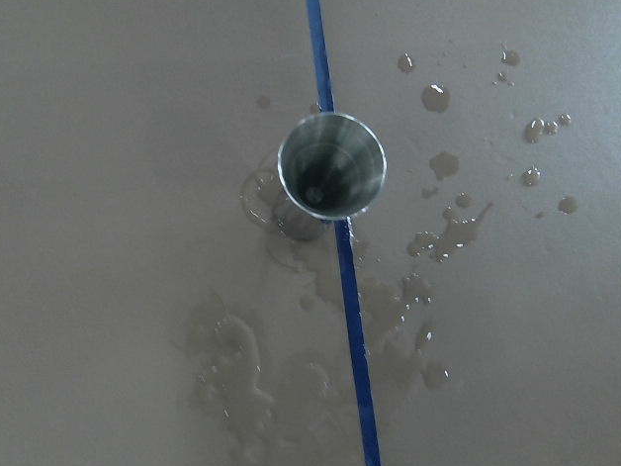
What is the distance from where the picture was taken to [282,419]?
0.298 meters

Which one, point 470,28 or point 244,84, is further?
point 470,28

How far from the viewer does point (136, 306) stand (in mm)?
294

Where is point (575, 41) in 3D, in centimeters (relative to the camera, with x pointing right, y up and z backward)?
(20.6, 15.0, -35.8)

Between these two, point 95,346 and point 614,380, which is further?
point 614,380

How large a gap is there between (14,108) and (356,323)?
10.45 inches

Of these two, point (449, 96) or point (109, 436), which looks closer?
point (109, 436)

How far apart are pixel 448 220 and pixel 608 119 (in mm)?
156

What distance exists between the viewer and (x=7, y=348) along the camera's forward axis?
282 mm

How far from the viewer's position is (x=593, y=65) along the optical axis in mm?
357

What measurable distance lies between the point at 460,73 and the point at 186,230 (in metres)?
0.229

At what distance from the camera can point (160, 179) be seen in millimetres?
305

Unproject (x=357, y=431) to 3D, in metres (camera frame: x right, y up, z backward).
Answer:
(0.031, -0.131, -0.303)

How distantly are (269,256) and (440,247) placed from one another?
0.396 feet

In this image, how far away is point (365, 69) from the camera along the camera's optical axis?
0.332 metres

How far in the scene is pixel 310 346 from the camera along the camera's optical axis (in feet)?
1.003

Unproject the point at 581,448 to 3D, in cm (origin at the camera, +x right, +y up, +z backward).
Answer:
(19.1, -15.2, -32.2)

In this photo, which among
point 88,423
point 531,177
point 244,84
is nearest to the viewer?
point 88,423

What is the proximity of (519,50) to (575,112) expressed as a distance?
0.063 meters

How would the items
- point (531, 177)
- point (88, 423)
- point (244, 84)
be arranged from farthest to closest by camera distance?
point (531, 177), point (244, 84), point (88, 423)

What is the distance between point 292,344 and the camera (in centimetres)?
30.4

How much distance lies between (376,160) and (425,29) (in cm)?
18.7

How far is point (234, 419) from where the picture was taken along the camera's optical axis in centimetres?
29.4
